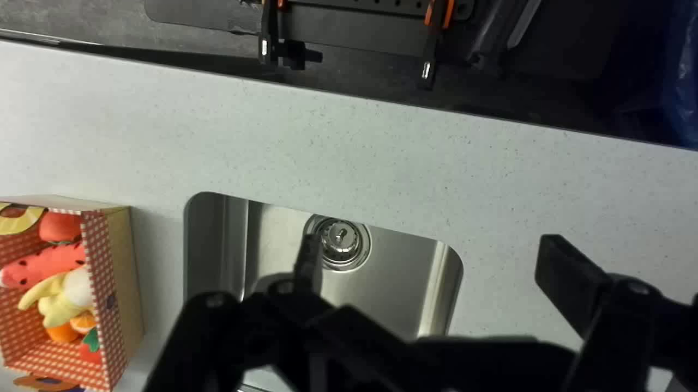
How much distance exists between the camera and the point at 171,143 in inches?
20.71

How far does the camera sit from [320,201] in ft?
1.647

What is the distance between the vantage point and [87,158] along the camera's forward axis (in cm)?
56.2

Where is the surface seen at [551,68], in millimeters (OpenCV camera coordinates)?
(232, -149, 464)

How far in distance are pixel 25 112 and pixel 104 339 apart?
0.336 meters

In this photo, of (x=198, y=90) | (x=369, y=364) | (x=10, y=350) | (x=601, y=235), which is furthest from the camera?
(x=10, y=350)

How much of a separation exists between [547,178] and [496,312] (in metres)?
0.175

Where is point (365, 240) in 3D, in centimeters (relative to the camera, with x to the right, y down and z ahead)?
(2.5, 7.5, 68.1)

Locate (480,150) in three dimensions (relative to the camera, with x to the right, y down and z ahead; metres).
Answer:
(0.144, -0.052, 0.443)

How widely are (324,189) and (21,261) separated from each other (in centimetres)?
43.5

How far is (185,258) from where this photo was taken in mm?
579

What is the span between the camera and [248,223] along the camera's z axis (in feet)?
2.327

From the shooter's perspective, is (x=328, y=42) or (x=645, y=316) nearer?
(x=645, y=316)

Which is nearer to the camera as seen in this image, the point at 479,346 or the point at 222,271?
the point at 479,346

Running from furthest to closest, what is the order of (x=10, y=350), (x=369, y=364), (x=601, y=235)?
(x=10, y=350) > (x=601, y=235) > (x=369, y=364)

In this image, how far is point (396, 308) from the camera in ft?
2.276

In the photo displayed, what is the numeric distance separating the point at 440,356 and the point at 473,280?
42.6 centimetres

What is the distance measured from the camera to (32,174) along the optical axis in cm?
59.1

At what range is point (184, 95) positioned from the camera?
503 millimetres

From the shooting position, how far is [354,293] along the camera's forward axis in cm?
70.7

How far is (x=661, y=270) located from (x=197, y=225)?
58.7 cm

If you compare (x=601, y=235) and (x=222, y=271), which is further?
(x=222, y=271)

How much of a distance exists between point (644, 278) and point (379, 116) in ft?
1.136
